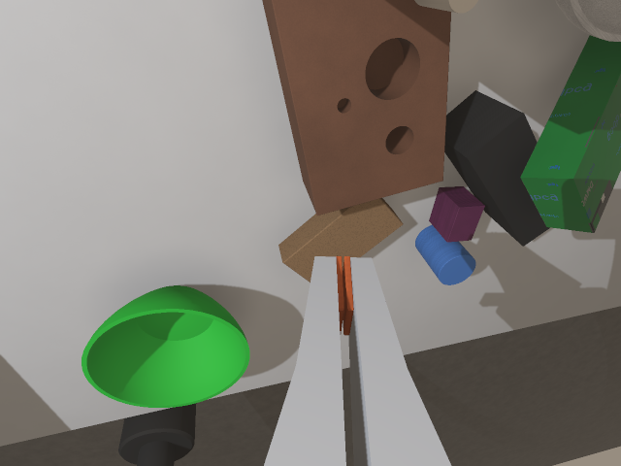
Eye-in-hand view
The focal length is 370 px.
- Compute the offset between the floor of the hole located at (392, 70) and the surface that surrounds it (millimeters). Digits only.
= 24
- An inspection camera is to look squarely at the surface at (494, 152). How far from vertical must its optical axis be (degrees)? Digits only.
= 0
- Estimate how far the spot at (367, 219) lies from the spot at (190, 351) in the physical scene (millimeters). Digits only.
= 224
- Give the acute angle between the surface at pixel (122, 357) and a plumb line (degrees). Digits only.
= 29
